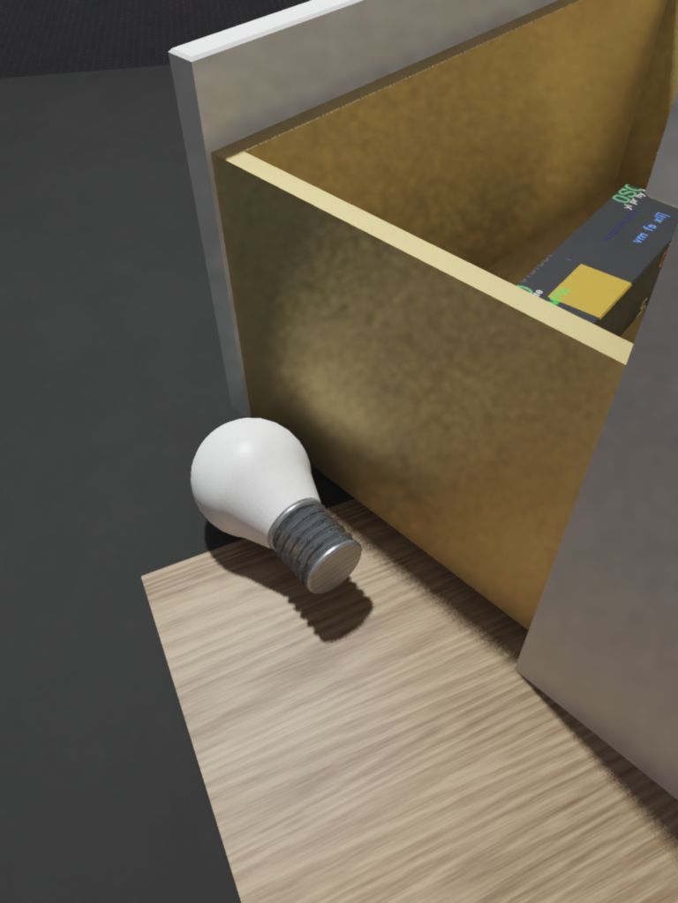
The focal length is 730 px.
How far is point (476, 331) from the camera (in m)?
0.20
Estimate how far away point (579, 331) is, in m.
0.18
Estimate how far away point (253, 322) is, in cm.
28.9
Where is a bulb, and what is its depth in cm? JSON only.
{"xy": [272, 500], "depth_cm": 27.0}
